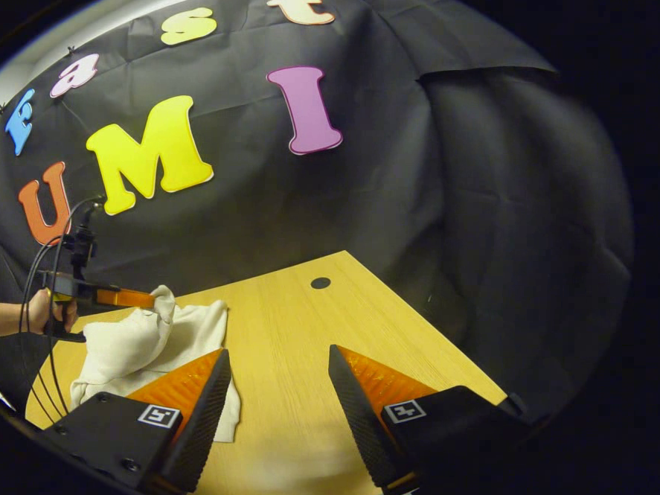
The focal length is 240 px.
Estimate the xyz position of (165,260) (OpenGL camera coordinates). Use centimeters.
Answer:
(-47.8, -4.5, -57.9)

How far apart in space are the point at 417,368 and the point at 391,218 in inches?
20.39

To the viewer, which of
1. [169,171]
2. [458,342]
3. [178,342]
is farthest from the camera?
[458,342]

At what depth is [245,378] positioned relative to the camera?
35.2 centimetres

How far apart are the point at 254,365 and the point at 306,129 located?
64.6cm

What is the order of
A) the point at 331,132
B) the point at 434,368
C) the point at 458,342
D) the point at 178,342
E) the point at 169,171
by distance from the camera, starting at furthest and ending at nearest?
the point at 458,342, the point at 331,132, the point at 169,171, the point at 178,342, the point at 434,368

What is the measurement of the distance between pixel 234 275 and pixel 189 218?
0.806ft

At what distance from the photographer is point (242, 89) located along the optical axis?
47.6 centimetres

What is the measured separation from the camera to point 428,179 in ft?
2.310

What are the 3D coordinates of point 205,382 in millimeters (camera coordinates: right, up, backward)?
(-59, -79, -91)

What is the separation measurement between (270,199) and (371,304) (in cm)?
40.2

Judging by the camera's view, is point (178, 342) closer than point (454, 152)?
Yes

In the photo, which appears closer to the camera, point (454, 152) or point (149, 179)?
point (149, 179)

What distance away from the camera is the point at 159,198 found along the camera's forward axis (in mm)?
506

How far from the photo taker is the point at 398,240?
2.478ft

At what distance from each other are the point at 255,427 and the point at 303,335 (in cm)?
23.7

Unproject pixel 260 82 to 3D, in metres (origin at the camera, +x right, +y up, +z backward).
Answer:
(-0.154, 0.509, -0.483)

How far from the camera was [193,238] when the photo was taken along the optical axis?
588 mm

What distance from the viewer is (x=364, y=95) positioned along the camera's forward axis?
0.582 metres

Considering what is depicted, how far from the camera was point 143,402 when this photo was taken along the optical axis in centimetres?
5.3

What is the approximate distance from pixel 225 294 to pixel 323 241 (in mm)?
349

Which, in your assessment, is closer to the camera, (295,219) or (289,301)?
(289,301)

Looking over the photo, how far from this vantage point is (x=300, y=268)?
2.389ft
